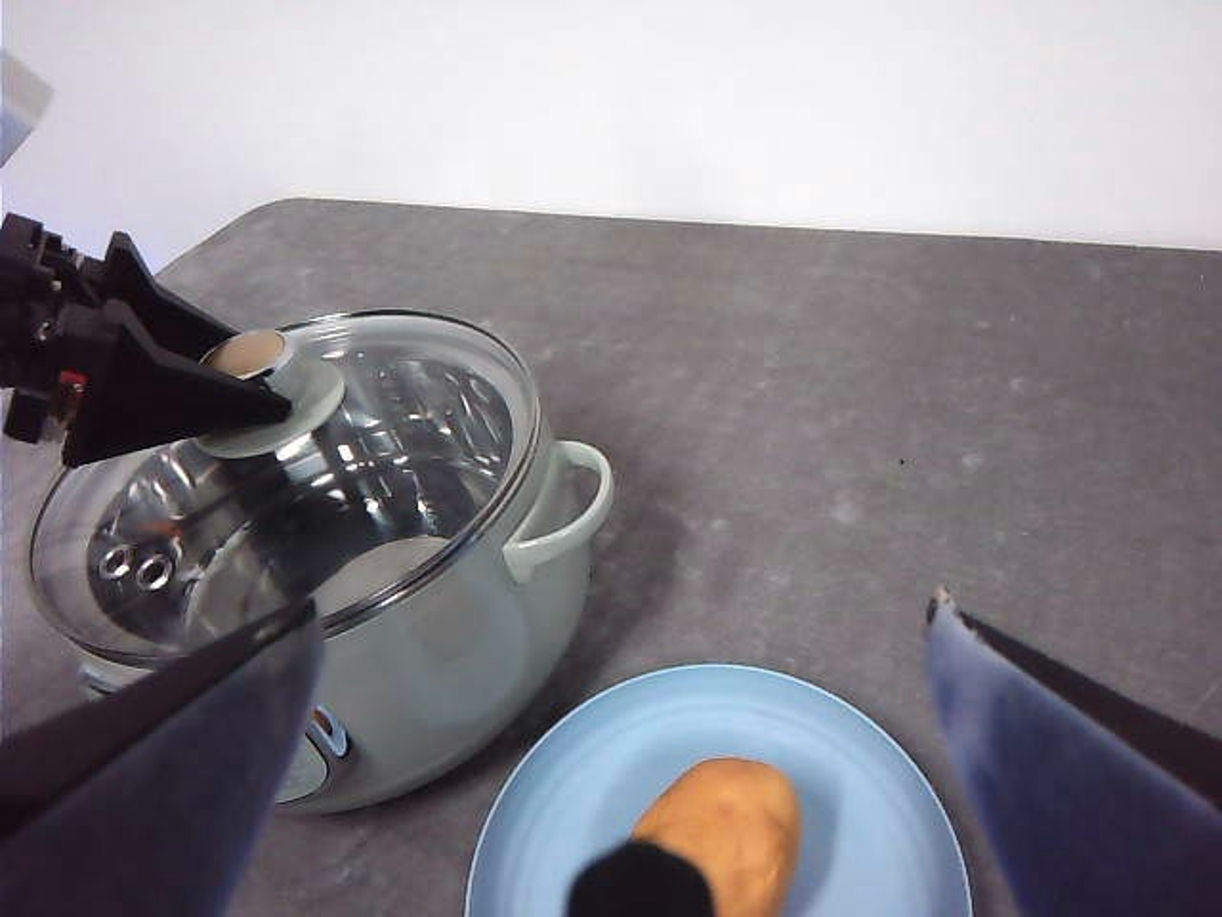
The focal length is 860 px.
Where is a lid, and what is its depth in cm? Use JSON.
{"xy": [167, 545], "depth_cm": 44.8}
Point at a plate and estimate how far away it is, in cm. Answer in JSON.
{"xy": [881, 849], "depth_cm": 36.3}
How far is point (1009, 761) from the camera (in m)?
0.107
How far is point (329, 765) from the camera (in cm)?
35.7
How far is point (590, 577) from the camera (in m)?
0.506
